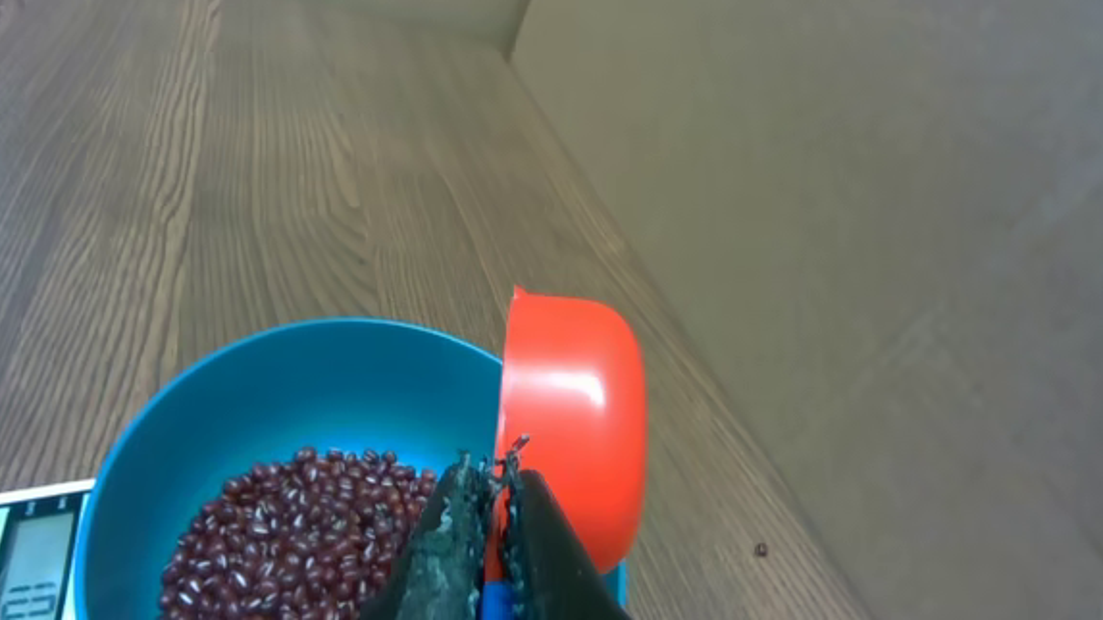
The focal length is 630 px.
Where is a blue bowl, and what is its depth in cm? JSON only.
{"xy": [353, 386], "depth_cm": 27.4}
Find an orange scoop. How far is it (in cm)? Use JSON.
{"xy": [572, 372], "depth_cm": 11.8}
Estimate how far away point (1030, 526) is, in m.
0.29
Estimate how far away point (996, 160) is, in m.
0.32
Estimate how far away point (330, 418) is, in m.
0.28
